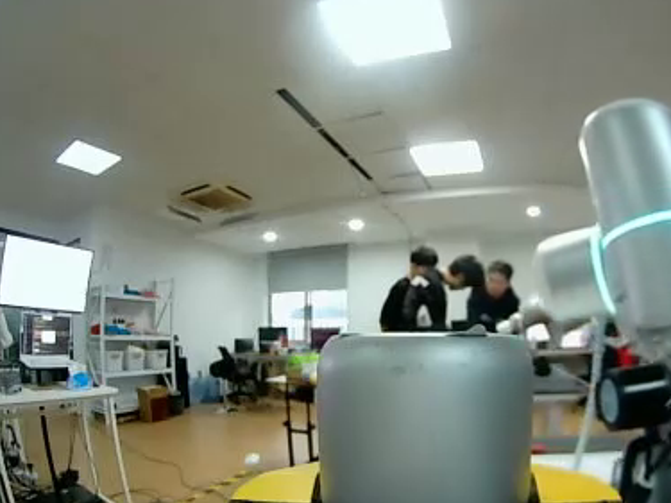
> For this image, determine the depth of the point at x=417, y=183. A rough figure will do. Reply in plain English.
Roughly 13 feet from the viewpoint.
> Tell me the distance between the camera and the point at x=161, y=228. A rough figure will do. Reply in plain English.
Somewhere near 16 feet.
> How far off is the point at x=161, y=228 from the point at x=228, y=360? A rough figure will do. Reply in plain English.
I'd say 7 feet.
